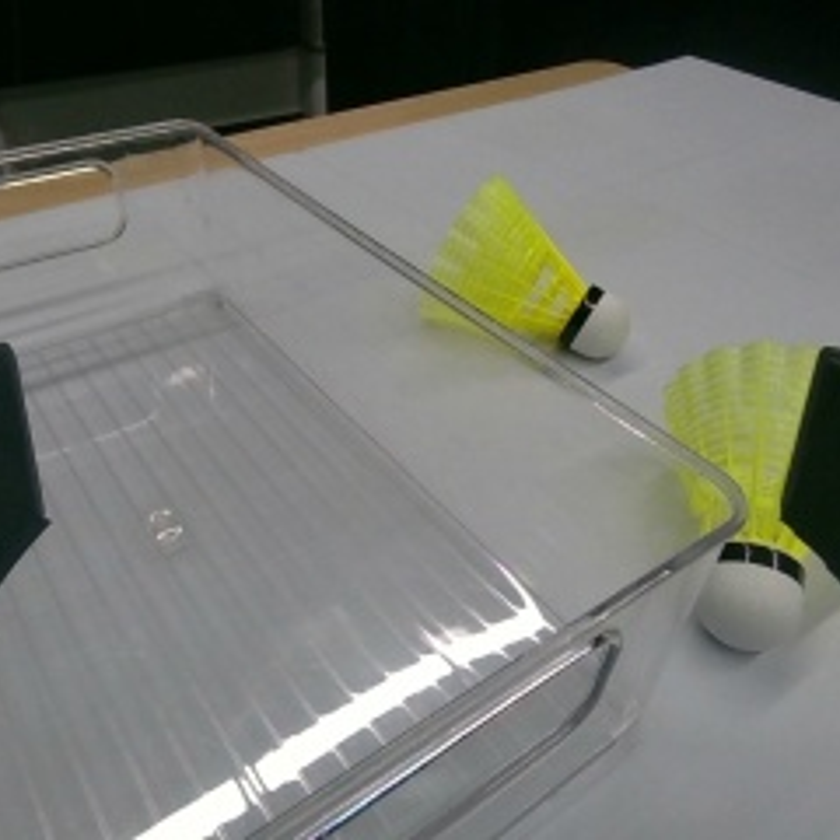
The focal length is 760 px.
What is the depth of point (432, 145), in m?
0.492
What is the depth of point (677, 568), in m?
0.128
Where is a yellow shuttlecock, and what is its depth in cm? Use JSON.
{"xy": [505, 267], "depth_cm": 29.1}
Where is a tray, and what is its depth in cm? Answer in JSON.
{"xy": [330, 624], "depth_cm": 20.8}
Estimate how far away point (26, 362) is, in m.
0.299
